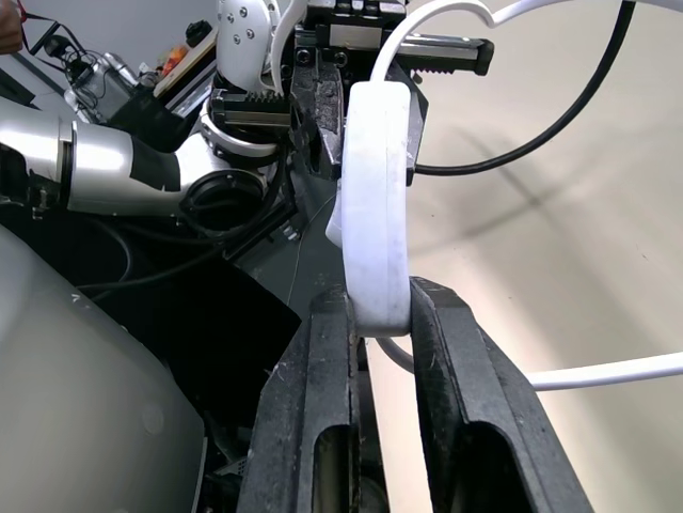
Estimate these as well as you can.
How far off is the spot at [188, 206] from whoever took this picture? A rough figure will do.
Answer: Roughly 329 mm
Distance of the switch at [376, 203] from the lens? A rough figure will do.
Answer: Roughly 92 mm
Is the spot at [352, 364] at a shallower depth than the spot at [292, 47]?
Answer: Yes
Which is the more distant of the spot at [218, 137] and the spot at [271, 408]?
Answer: The spot at [218, 137]
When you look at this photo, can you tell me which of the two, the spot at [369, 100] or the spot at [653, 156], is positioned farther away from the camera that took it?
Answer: The spot at [653, 156]
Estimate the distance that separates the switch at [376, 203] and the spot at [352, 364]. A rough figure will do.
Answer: Roughly 38 mm
